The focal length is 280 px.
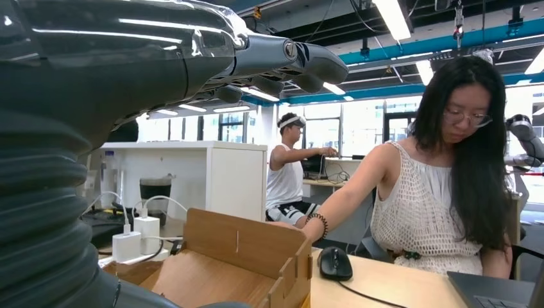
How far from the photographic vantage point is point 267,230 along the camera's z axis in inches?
10.31
